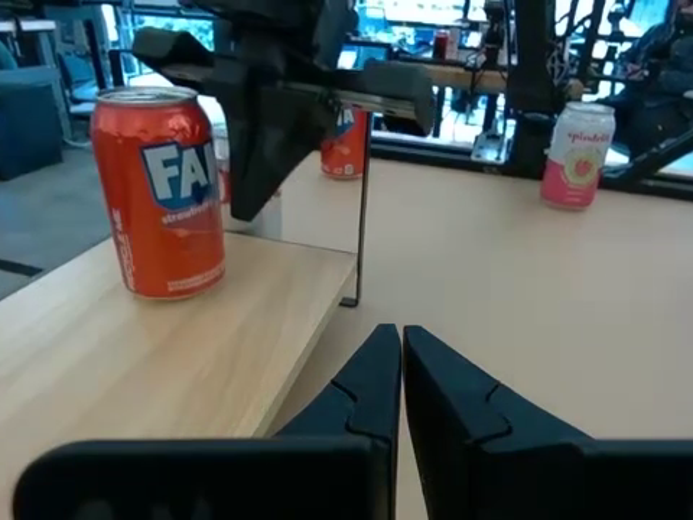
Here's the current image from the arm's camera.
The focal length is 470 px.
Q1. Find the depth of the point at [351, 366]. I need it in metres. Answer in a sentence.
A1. The point at [351, 366] sits about 0.082 m away.

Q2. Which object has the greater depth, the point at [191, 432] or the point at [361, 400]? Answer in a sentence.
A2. The point at [191, 432] lies farther out.

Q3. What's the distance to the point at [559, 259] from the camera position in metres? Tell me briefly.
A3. Somewhere near 0.492 m.

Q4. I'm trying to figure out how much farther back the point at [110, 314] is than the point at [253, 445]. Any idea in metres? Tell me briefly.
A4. Just about 0.250 m.

